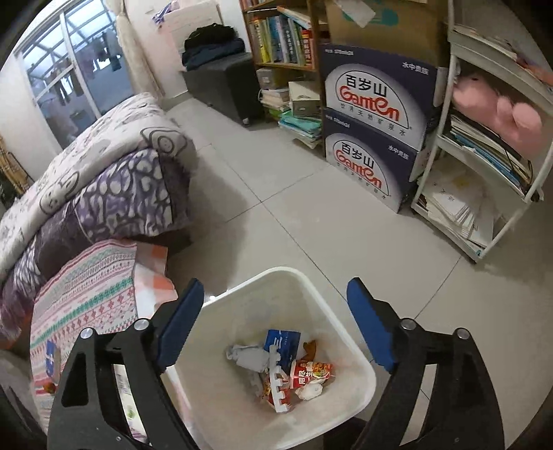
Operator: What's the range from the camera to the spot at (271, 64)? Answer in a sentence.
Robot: The estimated depth of the spot at (271, 64) from the camera is 75.6 centimetres.
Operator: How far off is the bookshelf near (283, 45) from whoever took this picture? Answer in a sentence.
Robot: The depth of the bookshelf near (283, 45) is 65.6 centimetres.
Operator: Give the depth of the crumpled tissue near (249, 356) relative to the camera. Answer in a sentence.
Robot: In this image, the depth of the crumpled tissue near (249, 356) is roughly 37.7 centimetres.
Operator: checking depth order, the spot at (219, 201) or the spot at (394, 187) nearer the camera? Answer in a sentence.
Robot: Comparing the spot at (219, 201) and the spot at (394, 187), the smaller distance from the camera belongs to the spot at (394, 187).
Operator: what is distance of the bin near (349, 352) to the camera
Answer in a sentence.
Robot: The scene depth at the bin near (349, 352) is 21.4 centimetres.
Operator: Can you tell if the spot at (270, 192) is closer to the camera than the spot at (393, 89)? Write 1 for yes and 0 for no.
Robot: 0
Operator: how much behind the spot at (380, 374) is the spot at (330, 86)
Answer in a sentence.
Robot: How much farther the spot at (330, 86) is than the spot at (380, 374) from the camera: 19.6 centimetres.
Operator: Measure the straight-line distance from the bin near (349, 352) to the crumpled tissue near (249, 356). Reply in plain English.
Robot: Straight-line distance, the bin near (349, 352) to the crumpled tissue near (249, 356): 24.6 centimetres.
